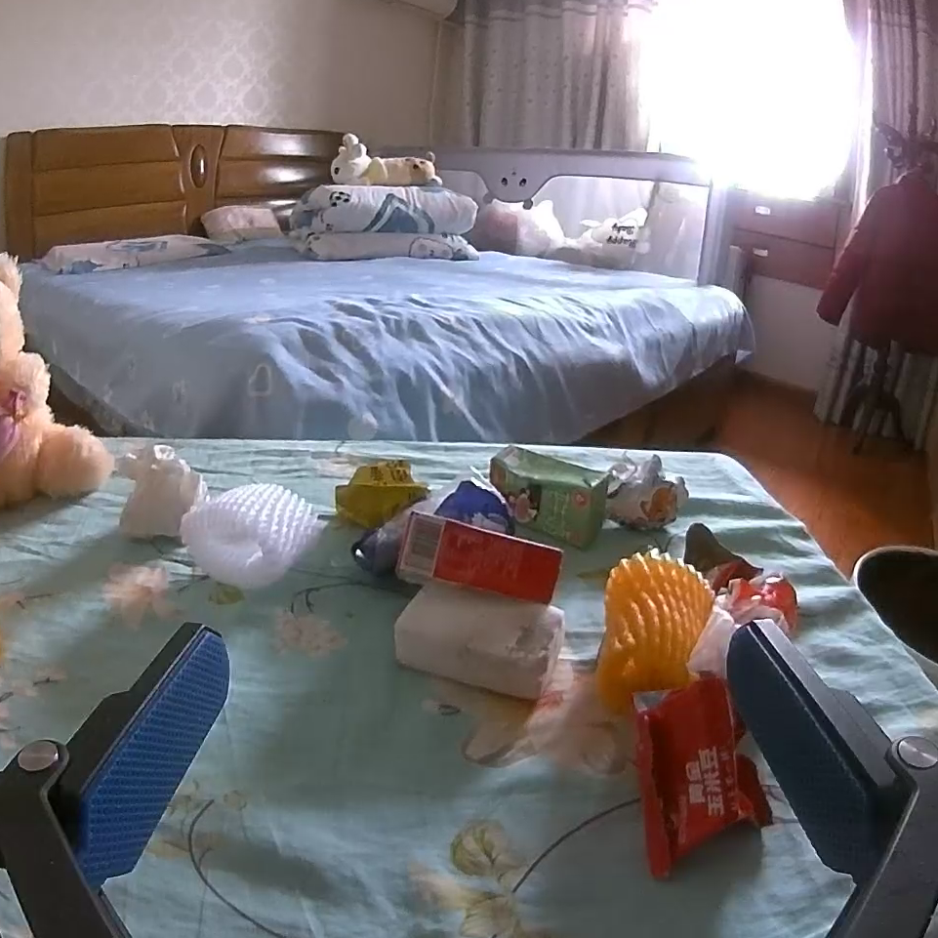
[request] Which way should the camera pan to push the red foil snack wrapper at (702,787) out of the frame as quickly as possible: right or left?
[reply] left
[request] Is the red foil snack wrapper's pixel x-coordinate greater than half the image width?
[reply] yes
